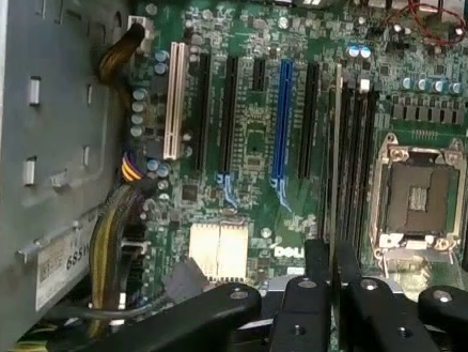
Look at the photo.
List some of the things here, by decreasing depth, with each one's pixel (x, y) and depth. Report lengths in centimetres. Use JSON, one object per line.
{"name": "black cable bundle", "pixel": [109, 69], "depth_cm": 25.6}
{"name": "black cable bundle", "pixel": [124, 204], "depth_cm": 24.8}

